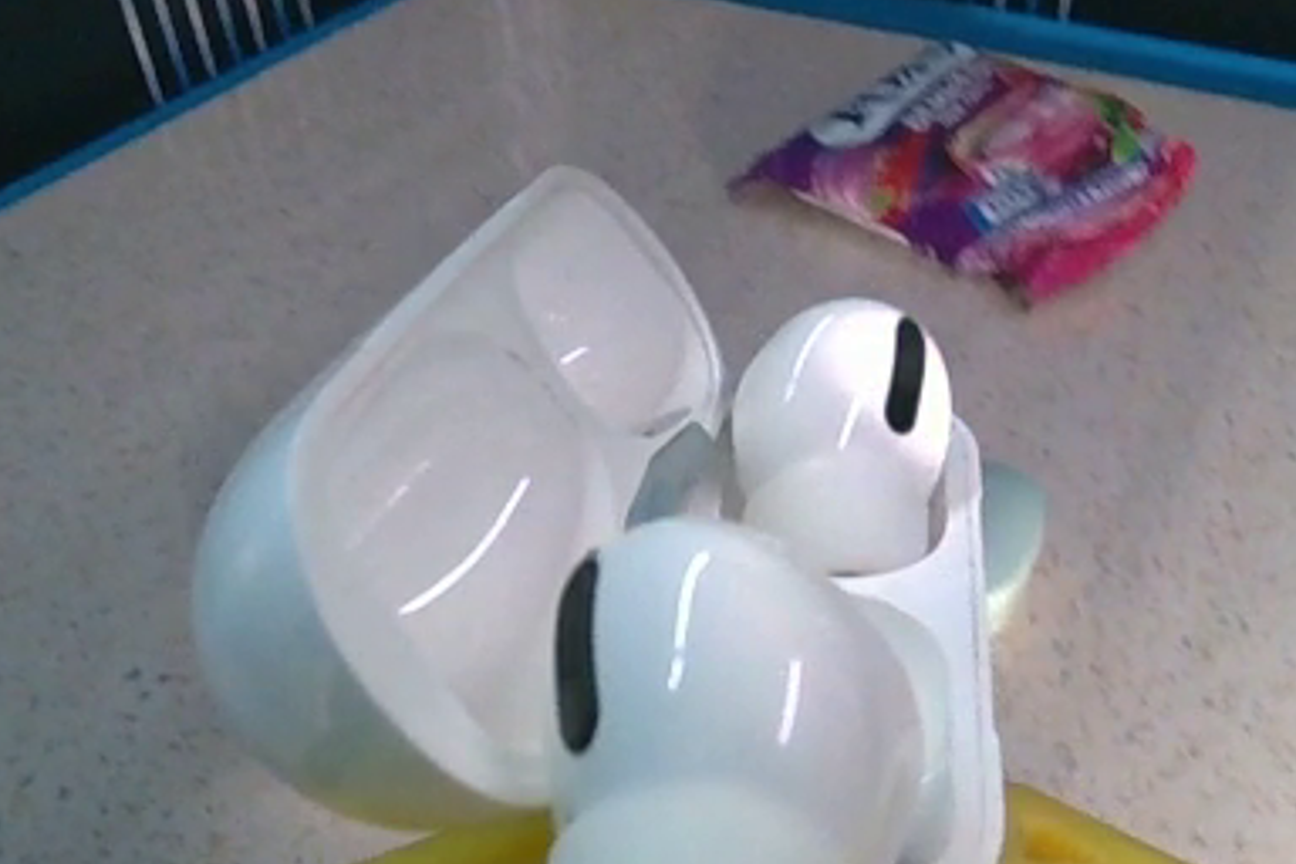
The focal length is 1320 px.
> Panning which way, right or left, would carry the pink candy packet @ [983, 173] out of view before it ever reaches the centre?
left
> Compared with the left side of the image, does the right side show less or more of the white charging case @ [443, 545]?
less
